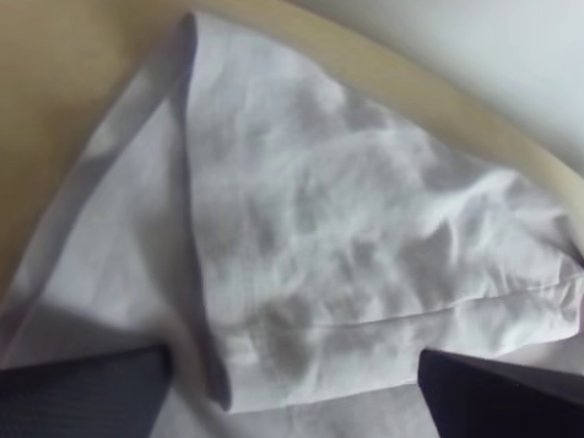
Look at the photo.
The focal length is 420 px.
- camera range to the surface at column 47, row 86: 4.8 inches
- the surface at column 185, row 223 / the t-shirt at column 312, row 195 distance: 2.0 inches
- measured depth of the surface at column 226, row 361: 4.8 inches
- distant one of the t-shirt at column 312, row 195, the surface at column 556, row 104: the surface at column 556, row 104
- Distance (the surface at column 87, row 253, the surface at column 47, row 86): 2.4 inches
